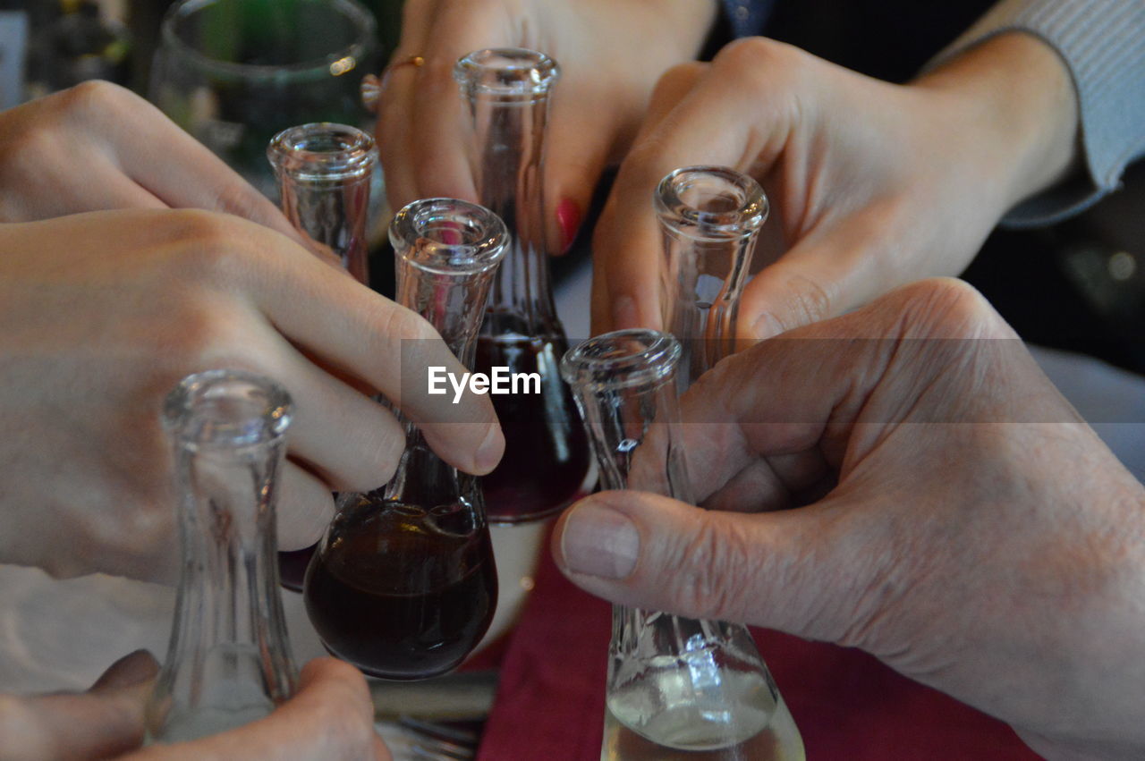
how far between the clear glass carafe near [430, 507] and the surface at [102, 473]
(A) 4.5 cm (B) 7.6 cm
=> B
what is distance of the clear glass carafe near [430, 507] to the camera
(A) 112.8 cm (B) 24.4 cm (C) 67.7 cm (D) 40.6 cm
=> D
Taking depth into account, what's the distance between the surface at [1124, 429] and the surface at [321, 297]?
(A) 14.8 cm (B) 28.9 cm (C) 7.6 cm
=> B
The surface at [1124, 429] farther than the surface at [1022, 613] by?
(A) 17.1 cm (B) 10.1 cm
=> A
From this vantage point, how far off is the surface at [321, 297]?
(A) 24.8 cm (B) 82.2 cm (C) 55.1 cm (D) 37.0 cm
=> D
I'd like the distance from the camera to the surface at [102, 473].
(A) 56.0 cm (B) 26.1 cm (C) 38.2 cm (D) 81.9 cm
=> C
